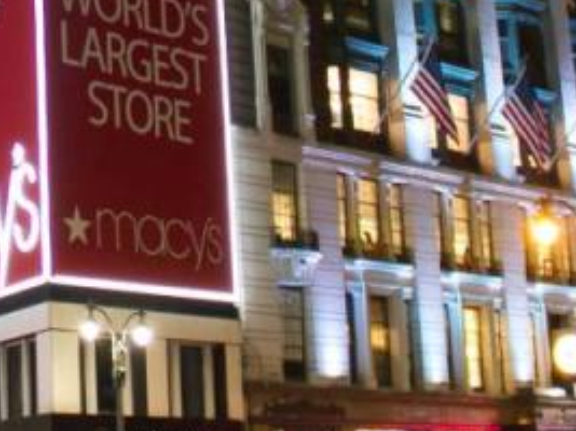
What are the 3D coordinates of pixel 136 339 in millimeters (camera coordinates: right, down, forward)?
(-3831, 3179, 38121)

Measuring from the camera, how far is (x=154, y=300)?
4584 cm

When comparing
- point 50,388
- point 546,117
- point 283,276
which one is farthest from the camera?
point 546,117

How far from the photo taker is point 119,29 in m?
45.8

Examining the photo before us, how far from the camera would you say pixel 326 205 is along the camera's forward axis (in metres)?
53.2

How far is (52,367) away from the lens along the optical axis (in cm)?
4281

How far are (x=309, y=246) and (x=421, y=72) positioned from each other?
276 inches

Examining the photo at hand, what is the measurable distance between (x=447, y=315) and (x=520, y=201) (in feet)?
22.6

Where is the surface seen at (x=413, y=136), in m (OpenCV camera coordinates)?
(4.51, -2.91, 57.43)

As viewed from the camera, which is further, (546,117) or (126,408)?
(546,117)

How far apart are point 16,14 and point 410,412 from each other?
2026cm

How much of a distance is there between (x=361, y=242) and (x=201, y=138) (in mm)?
9076

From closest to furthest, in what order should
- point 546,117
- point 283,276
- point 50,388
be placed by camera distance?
point 50,388
point 283,276
point 546,117

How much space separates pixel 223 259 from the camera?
47.9 meters

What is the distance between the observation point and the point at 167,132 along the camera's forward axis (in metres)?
46.6

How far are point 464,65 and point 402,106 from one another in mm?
5391

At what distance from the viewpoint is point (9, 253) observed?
44.1 metres

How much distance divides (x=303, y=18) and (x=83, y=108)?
12103mm

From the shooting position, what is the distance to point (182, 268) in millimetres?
46425

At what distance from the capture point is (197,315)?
47.1 metres

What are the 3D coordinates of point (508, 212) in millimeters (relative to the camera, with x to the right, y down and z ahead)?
(8330, -91, 60548)

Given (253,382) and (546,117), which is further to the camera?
(546,117)
